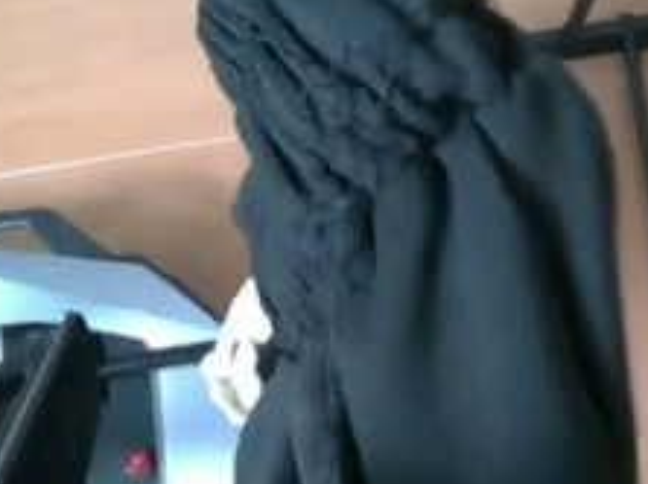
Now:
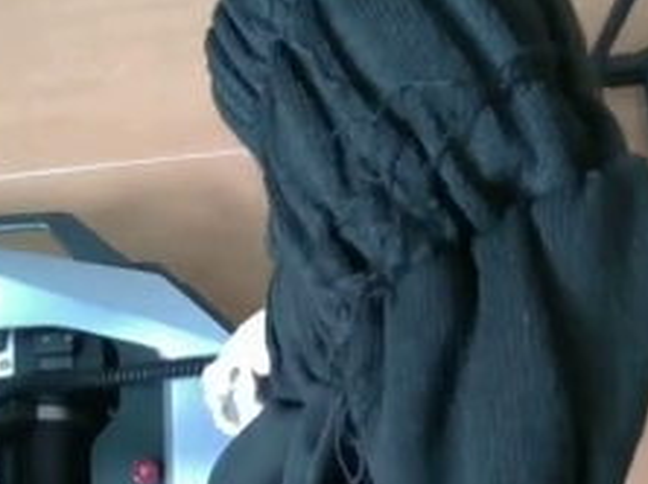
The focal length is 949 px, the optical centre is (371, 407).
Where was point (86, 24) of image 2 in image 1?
[60, 21]
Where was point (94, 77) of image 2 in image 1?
[71, 73]
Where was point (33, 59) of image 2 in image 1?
[9, 58]
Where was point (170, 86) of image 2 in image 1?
[147, 78]
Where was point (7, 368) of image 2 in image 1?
out of view
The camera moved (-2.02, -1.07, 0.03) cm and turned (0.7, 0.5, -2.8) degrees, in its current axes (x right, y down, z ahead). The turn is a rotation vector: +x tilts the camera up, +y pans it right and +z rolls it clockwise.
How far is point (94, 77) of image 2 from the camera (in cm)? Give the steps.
In image 1: (71, 73)
Lens distortion: small
Without the rotation = (71, 73) rotated by (-0.7, -0.5, 2.8) degrees = (80, 71)
Shift in x = 80 - 94 = -14 px
Pixels from centre = 80 - 371 = -291 px
Depth = (focal length × move right - pixels from centre × move ahead) / shift = (949 × (-2.02) - (-291) × 0.03) / (-14) = (-1916.98 - (-8.73)) / (-14) = -1908.25 / (-14) = 136.3 cm
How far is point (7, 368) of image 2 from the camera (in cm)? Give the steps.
In image 1: out of view, so can't triangulate
Estimated depth ≈ 104.6 cm
